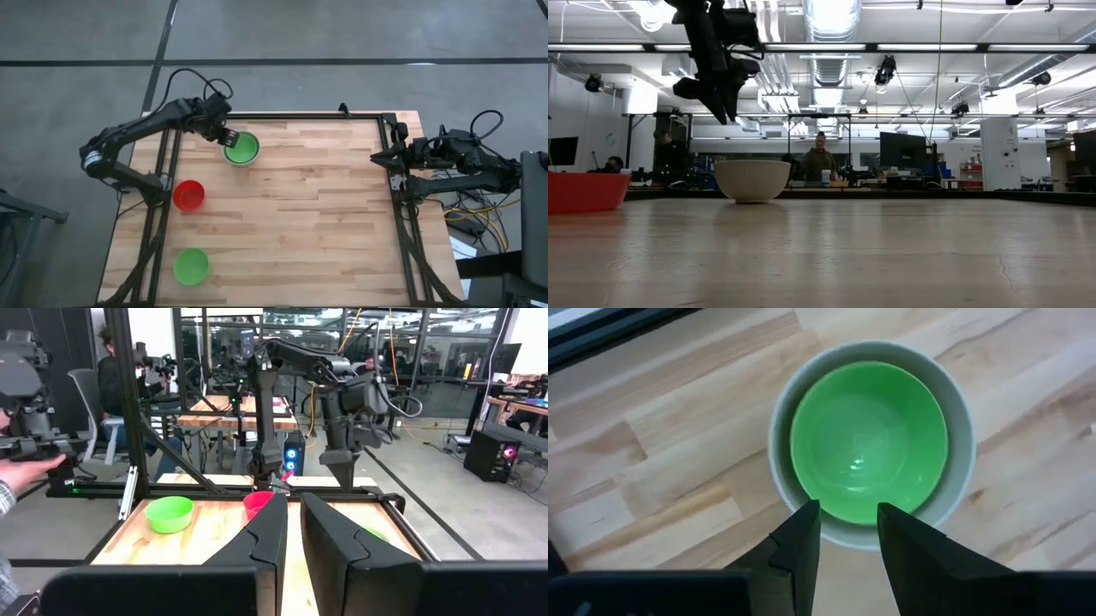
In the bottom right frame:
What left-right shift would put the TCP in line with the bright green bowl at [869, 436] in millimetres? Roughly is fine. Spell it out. right by thirty millimetres
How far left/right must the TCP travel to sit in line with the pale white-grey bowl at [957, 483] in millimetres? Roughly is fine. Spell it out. right by ninety millimetres
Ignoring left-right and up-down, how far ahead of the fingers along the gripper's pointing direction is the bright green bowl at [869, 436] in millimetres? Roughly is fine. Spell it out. one hundred fifty-one millimetres
